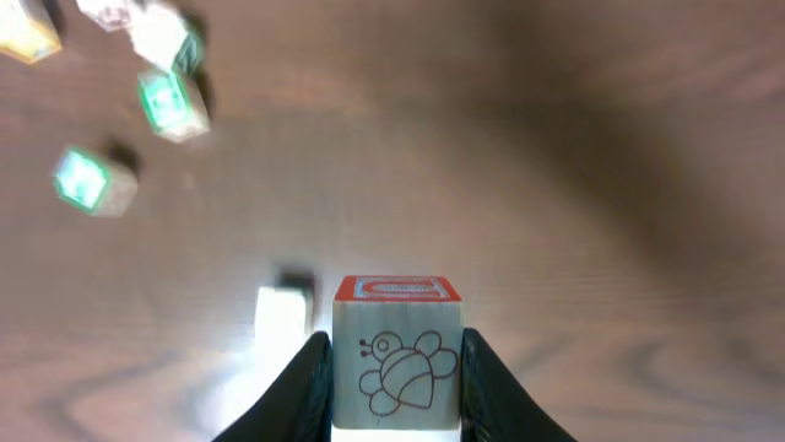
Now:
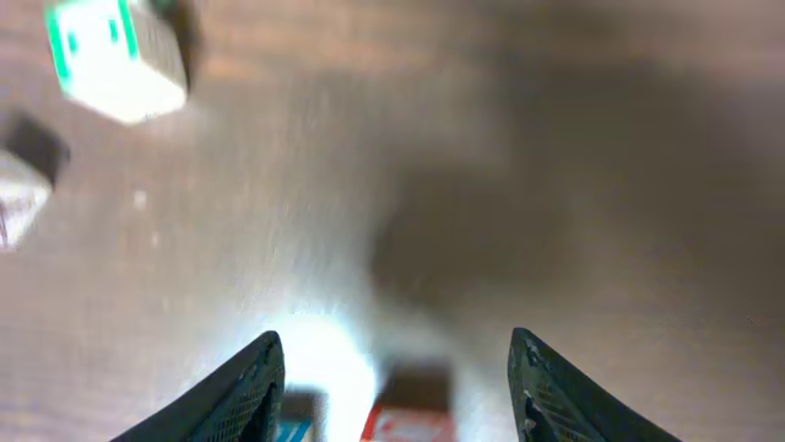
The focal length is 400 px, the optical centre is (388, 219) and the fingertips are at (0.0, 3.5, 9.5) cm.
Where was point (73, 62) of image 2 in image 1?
[158, 117]
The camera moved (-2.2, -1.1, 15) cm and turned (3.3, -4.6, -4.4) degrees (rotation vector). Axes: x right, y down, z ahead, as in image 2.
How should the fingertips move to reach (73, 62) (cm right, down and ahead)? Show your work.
Same point in image 1: (158, 117)
Lens distortion: small
Corrected for the turn = (158, 117) rotated by (-3.3, 4.6, 4.4) degrees = (209, 130)
Shift in x = 209 - 73 = 136 px
Pixels from centre = 209 - 388 = -179 px
Depth = (focal length * move right - pixels from centre * move ahead) / shift = (400 * (-2.2) - (-179) * 15) / 136 = (-880 - (-2685)) / 136 = 1805 / 136 = 13.3 cm
Right of the camera ~ -10.7 cm
Down from the camera ~ -5.2 cm
Offset = (right, down, depth) - fingertips = (-10.7, -5.2, 13.3) - (0.0, 3.5, 9.5) = (-10.7, -8.7, 3.8) cm
Between the fingers? no
